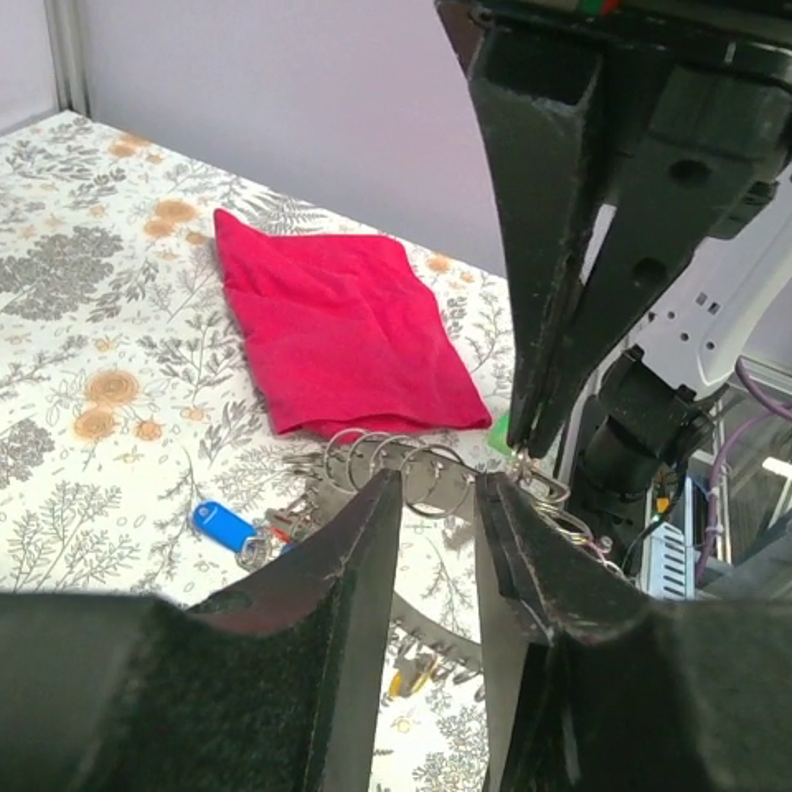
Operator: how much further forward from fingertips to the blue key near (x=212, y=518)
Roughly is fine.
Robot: 15 centimetres
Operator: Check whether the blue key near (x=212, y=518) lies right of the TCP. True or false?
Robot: false
